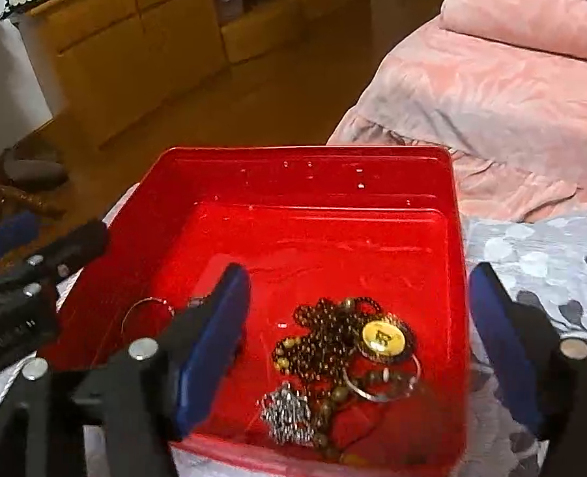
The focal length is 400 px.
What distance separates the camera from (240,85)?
64.89 inches

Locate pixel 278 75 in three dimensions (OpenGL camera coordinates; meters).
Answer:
(-0.080, 0.707, -1.656)

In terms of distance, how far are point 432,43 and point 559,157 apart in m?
0.339

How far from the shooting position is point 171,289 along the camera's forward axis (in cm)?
32.4

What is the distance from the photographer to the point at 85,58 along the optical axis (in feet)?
4.008

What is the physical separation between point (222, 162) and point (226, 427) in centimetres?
21.4

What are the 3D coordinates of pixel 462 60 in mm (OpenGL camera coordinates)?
(298, 313, -616)

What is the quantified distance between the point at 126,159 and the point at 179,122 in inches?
10.52

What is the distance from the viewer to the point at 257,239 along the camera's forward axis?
1.134 ft

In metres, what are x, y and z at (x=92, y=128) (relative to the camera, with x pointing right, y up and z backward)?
(-0.798, 0.385, -1.378)

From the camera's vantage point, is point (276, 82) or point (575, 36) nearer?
point (575, 36)

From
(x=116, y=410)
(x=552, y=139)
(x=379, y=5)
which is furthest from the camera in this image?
(x=379, y=5)

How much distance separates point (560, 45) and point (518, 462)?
0.713 metres

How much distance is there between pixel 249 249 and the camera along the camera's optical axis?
339 millimetres

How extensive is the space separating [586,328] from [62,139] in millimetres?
2001

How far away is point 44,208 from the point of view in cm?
131.1

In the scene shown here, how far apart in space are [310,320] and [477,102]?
18.88 inches

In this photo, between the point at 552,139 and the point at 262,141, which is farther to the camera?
the point at 262,141

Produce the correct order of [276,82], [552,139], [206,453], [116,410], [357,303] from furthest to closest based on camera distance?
[276,82], [552,139], [357,303], [206,453], [116,410]

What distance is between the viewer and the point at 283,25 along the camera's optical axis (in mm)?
1826

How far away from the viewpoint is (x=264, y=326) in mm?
286

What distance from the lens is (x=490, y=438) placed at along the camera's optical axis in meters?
0.193

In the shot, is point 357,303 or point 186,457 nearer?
point 186,457
